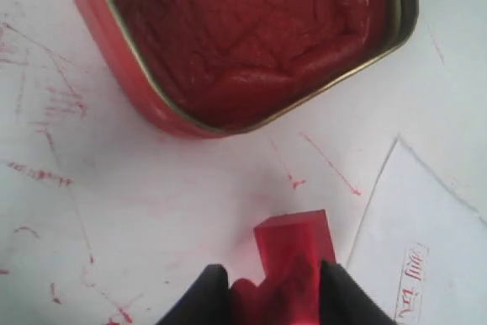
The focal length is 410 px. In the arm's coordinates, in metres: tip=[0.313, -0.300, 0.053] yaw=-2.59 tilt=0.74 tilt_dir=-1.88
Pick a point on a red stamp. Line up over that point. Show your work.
Red stamp: at (414, 269)
Spot straight below the gripper: (273, 293)
Offset right in the picture ≈ 0.106 m
Offset up in the picture ≈ -0.002 m
Picture right, in the arm's axes = (cos(yaw), sin(yaw)) = (cos(-2.59), sin(-2.59)) = (-0.852, -0.524)
Picture up, in the arm's axes = (-sin(yaw), cos(yaw)) = (0.524, -0.852)
Move = offset right × picture right + offset up × picture up = 0.106 × (-0.852, -0.524) + (-0.002) × (0.524, -0.852) = (-0.091, -0.054) m
New position = tip + move = (0.313, -0.300) + (-0.091, -0.054) = (0.222, -0.354) m
Length of the move = √((-0.091)² + (-0.054)²) = 0.106 m
Lined up before moving (within 0.02 m)? 0.106 ≥ 0.02, so no
